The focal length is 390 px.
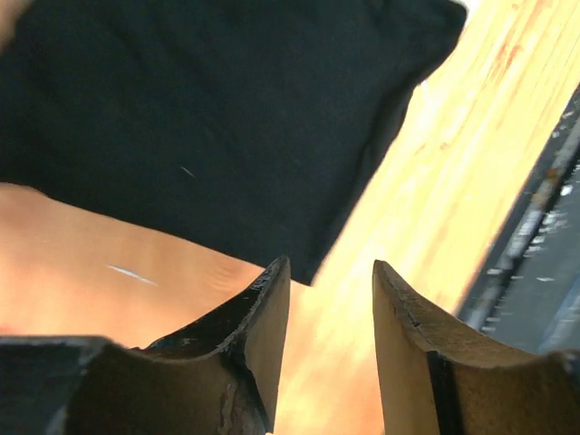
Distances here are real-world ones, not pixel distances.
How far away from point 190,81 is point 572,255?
30.1cm

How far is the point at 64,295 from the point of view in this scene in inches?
8.41

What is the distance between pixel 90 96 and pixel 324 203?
12.5 centimetres

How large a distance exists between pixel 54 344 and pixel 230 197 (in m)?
0.178

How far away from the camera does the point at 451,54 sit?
220 mm

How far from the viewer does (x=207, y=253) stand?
223mm

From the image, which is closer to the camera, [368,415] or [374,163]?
[374,163]

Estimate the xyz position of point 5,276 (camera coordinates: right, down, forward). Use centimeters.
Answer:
(-13.7, 2.9, 20.5)

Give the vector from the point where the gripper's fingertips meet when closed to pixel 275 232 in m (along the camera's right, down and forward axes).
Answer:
(-0.023, -0.010, 0.076)

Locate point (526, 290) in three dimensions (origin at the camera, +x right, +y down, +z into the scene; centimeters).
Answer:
(18.5, 5.7, 28.7)

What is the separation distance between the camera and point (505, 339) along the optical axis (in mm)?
296

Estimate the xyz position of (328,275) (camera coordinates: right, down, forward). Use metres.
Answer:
(0.024, 0.037, 0.244)

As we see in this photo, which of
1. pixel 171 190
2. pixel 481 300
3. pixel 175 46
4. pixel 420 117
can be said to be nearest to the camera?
pixel 175 46

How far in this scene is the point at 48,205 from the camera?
7.85 inches

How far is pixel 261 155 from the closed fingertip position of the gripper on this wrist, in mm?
85

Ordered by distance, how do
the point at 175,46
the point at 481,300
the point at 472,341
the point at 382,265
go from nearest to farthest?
the point at 472,341, the point at 382,265, the point at 175,46, the point at 481,300

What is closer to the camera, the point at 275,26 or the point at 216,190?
the point at 275,26

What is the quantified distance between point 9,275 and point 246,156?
0.421 feet

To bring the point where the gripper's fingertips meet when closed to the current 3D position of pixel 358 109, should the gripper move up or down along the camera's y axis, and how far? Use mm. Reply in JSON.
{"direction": "up", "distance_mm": 78}

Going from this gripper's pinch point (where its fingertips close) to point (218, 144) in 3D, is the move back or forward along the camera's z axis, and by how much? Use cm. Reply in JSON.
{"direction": "forward", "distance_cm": 5.4}

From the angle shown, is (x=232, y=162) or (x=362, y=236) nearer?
(x=232, y=162)

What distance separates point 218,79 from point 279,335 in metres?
0.129

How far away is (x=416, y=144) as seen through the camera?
231 mm

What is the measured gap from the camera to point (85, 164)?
0.195 m

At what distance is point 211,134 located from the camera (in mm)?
200

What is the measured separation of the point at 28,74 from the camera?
18.0 centimetres

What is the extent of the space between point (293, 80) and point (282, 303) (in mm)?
123
